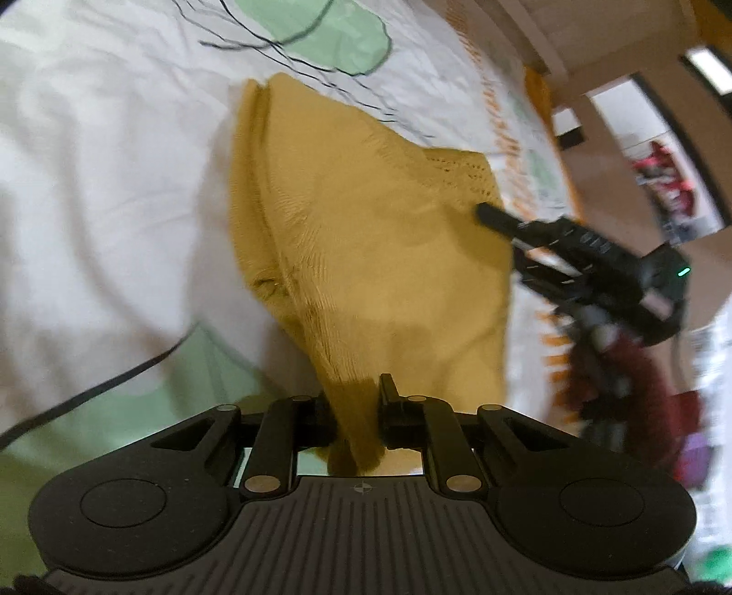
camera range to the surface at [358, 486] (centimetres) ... 6.2
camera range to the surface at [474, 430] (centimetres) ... 8.8
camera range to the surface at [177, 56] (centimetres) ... 14.9
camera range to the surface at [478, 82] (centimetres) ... 52.2
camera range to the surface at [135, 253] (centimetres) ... 11.9
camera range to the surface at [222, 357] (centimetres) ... 13.6
